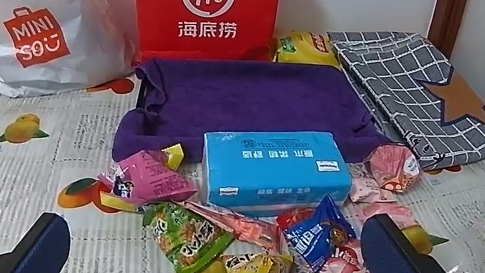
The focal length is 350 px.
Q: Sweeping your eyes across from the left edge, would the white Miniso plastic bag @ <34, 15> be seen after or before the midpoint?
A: before
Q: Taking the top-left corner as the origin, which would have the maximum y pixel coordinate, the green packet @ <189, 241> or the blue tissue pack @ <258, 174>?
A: the green packet
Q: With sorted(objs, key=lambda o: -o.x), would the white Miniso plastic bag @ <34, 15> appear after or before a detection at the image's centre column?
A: after
